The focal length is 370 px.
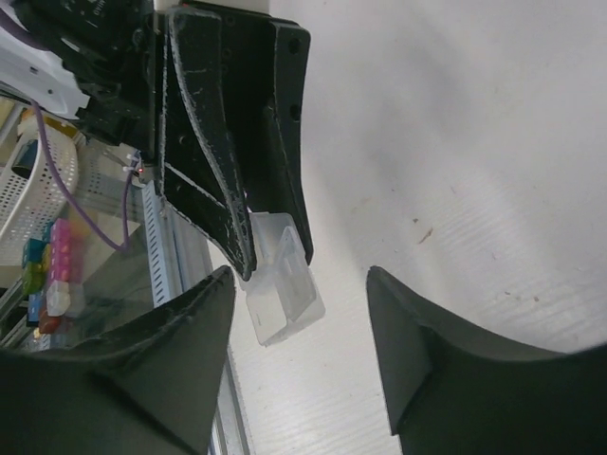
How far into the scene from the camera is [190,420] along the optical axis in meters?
0.089

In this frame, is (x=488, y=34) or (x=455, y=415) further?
(x=488, y=34)

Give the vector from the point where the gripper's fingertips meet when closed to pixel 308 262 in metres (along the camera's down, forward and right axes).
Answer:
(-0.001, 0.037, 0.003)

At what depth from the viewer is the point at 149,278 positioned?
53.5 cm

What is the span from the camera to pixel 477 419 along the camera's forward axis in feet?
0.199

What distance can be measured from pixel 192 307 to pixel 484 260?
225 mm

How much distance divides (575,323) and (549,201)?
0.079 metres

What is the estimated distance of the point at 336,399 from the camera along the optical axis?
11.85 inches

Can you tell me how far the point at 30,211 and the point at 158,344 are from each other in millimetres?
884

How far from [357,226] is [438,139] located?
0.099 meters

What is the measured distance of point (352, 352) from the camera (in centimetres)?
30.3

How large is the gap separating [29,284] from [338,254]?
2.196ft

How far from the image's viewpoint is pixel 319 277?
13.50 inches

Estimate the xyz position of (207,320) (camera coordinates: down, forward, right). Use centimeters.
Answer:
(2.6, 10.4, -2.7)

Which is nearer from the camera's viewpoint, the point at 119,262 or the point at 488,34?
the point at 488,34

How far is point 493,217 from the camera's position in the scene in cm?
26.2

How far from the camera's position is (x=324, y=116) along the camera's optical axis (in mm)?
390

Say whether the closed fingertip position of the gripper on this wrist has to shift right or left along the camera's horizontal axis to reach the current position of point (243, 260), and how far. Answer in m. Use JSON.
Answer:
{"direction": "left", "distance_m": 0.027}

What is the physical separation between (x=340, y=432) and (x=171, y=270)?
30.9 centimetres

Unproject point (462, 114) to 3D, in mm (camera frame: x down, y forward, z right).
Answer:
(-94, 296, 127)

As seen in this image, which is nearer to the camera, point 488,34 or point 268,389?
point 488,34

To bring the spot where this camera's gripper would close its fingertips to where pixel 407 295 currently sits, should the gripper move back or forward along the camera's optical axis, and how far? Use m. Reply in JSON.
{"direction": "back", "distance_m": 0.041}

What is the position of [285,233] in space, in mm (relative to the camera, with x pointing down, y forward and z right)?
(2, 176, -10)

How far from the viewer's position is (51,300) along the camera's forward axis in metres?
0.667

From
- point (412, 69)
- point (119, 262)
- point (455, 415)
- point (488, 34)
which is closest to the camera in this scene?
point (455, 415)

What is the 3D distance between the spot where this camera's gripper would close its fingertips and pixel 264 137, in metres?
0.085

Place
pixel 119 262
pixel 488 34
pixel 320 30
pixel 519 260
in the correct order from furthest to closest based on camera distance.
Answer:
pixel 119 262 → pixel 320 30 → pixel 488 34 → pixel 519 260
